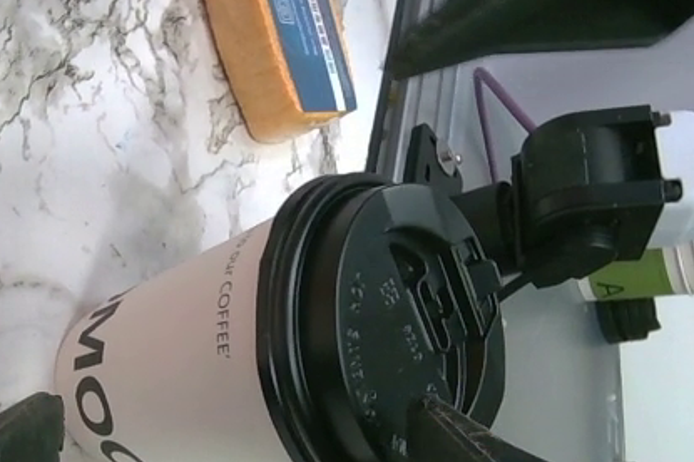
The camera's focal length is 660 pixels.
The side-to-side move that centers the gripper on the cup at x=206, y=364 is 0.7 centimetres to the left.
